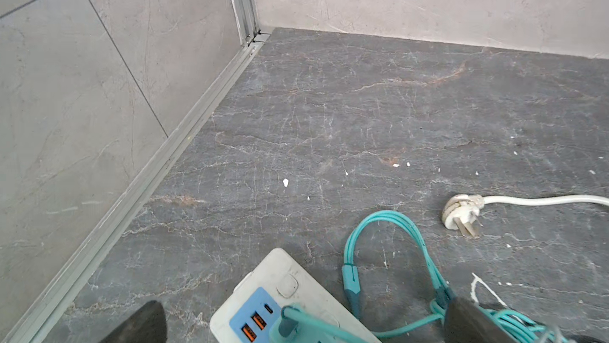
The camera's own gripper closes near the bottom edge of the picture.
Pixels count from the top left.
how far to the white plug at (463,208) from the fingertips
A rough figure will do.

~222 millimeters.

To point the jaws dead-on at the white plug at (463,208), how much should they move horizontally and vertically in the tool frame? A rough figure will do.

Right by 147 millimeters; down by 69 millimeters.

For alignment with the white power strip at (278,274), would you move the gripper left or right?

Left.

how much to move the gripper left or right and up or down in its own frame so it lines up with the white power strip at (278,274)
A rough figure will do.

Left by 21 millimeters; down by 102 millimeters.

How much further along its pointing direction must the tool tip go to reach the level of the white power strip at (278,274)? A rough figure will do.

~113 millimeters.

